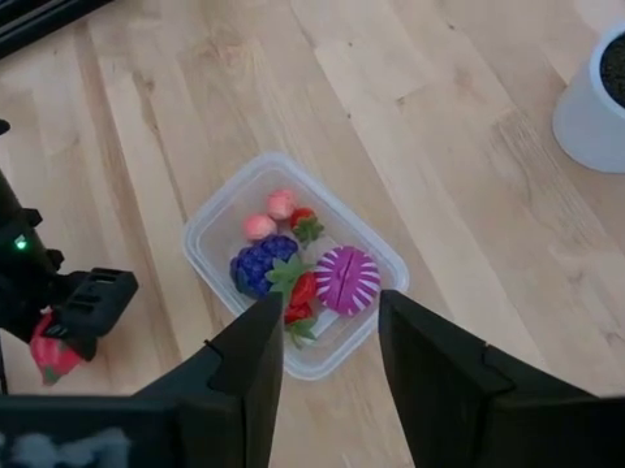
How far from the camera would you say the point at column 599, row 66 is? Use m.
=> 0.318 m
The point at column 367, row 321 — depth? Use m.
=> 0.313 m
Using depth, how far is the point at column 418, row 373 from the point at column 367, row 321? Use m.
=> 0.236 m
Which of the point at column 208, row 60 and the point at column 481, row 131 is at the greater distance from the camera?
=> the point at column 208, row 60
